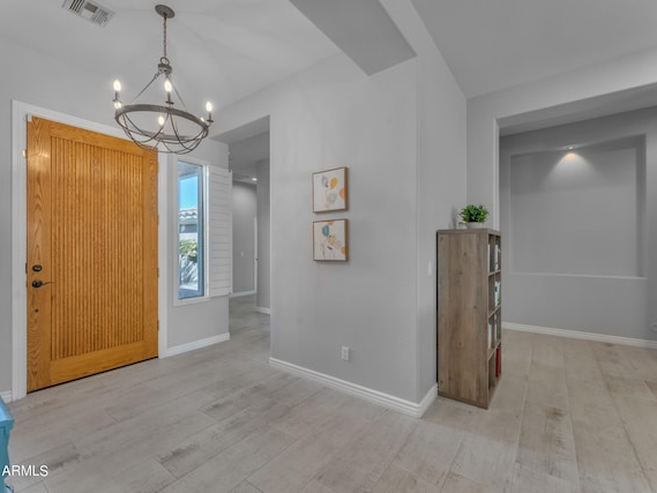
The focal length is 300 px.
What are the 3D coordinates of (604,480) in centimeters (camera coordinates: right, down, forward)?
(153, 130, 164)

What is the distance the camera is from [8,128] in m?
2.62

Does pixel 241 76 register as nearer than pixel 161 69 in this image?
No

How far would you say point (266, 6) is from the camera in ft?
7.26

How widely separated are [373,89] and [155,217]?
9.12ft

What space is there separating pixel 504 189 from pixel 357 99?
10.9 ft

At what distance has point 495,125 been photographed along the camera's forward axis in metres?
3.37

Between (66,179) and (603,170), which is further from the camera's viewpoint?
(603,170)

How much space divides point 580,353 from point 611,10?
135 inches

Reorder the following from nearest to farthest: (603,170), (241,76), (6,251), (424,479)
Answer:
(424,479) → (6,251) → (241,76) → (603,170)

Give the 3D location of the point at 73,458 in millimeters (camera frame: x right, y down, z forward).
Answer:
(-1562, 1303, 1891)

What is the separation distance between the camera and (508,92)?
128 inches

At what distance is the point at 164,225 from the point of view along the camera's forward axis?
3.63 metres

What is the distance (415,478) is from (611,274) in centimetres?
424

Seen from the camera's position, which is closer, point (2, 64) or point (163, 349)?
point (2, 64)

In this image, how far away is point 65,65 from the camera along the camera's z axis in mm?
2938

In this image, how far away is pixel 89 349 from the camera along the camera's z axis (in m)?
3.08

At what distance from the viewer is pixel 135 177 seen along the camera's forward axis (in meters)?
3.42

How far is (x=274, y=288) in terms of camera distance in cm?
328

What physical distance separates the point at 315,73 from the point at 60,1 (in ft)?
6.40

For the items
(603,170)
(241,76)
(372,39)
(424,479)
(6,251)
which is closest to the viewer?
(424,479)

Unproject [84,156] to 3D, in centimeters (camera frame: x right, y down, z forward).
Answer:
(-241, -89, 305)

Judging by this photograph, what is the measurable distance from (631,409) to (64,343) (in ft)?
16.2
